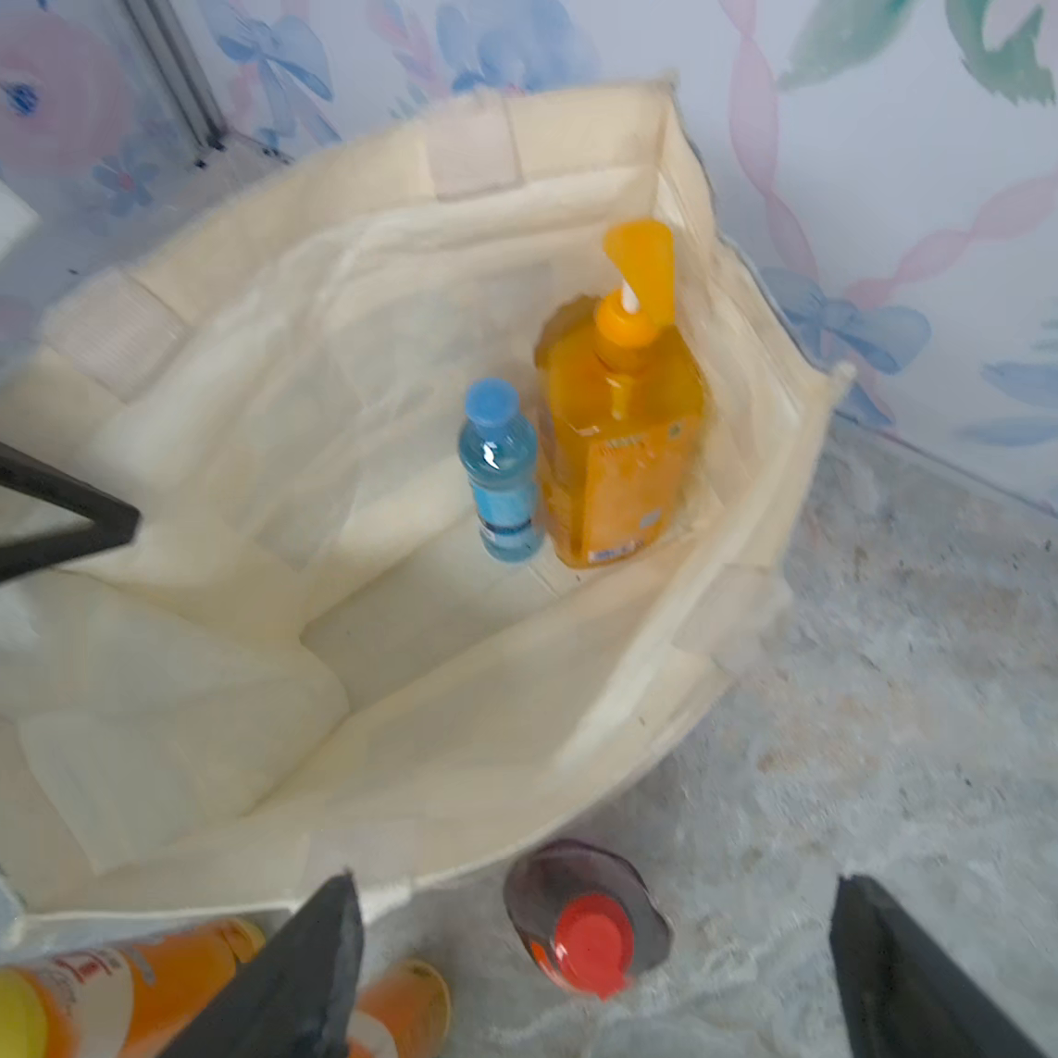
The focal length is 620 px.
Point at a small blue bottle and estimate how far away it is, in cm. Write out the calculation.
Position in the image: (499, 445)
Endpoints: (467, 472), (535, 468)
Size in pixels = √((535 − 467)² + (472 − 468)²) = 68 px
True size ≈ 4.3 cm
Distance = focal length × true size ÷ size in pixels = 620 × 4.3 ÷ 68 = 39.2 cm
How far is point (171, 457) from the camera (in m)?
0.283
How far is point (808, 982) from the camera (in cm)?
40.2
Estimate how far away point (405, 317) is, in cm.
35.9
